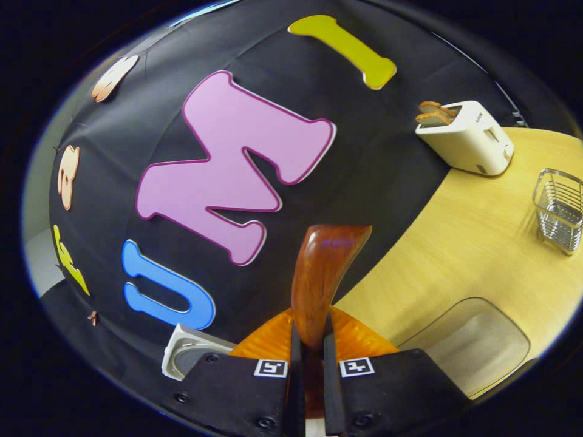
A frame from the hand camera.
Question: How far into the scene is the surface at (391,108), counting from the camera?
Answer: 33.0 cm

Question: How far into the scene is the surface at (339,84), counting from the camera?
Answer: 29.0 cm

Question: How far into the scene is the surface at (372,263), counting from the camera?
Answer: 47.8 cm

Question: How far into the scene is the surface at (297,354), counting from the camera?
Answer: 7.3 cm

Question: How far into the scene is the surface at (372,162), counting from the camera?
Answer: 37.0 cm

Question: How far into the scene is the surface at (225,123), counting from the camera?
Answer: 28.3 cm

